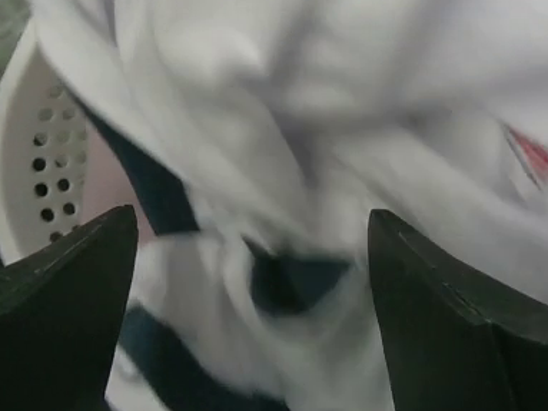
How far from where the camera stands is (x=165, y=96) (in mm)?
125

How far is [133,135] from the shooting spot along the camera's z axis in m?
0.14

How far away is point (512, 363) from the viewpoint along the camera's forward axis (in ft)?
0.20

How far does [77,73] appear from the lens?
150mm

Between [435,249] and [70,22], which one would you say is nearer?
[435,249]

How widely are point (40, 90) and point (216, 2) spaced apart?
0.17 meters

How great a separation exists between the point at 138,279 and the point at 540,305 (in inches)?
4.34

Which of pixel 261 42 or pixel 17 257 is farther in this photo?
pixel 17 257

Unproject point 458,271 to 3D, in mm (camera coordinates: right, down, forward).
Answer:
(33, 11, 101)

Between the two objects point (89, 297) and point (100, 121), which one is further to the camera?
point (100, 121)

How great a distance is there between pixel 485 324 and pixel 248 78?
0.06 meters

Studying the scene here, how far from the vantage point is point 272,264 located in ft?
0.50

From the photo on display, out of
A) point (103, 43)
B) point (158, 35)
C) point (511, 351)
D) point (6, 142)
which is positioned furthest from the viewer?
point (6, 142)

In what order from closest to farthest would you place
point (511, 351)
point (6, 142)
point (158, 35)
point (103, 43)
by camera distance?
point (511, 351)
point (158, 35)
point (103, 43)
point (6, 142)

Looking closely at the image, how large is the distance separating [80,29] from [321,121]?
0.251ft

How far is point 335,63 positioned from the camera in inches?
4.26

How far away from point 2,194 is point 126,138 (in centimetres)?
12.0

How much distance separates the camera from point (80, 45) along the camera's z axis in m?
0.15

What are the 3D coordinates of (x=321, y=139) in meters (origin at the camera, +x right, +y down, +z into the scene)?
(0.011, -0.015, 0.126)

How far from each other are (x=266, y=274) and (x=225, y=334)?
0.03 metres

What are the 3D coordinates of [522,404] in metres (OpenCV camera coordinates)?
(0.026, 0.021, 0.060)

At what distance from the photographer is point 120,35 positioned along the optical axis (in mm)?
134

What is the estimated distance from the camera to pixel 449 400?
0.280 feet
